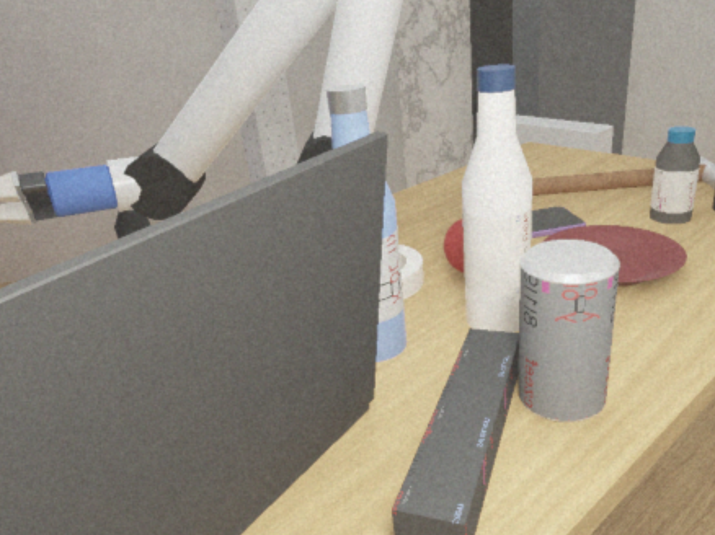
Q1. Can you measure the spot at pixel (x=384, y=364) to the can at (x=565, y=328)? No need to be exact.
A1. 18 cm

Q2. Can you measure the spot at pixel (x=492, y=150) to the spot at pixel (x=523, y=273)? No need to be exact.
A2. 13 cm

Q3. Can you measure the spot at pixel (x=382, y=181) to the spot at pixel (x=627, y=199)? No need to be exact.
A3. 57 cm

Q4. Can you measure the spot at pixel (x=639, y=524) to the spot at pixel (x=653, y=209)? No need to be exact.
A4. 97 cm

Q5. Along the viewing direction, how far away is the spot at pixel (x=639, y=524)? No need to be exact.
A5. 139 cm

Q6. How far away from the viewer does the can at (x=565, y=328) sit? No need to be exact.
A6. 40 cm

Q7. Estimate how far from the lens the spot at pixel (x=384, y=364) is. No need to be exact.
A7. 54 cm

Q8. Which is closest to the camera between the spot at pixel (x=492, y=150) and the spot at pixel (x=523, y=273)?
A8. the spot at pixel (x=523, y=273)

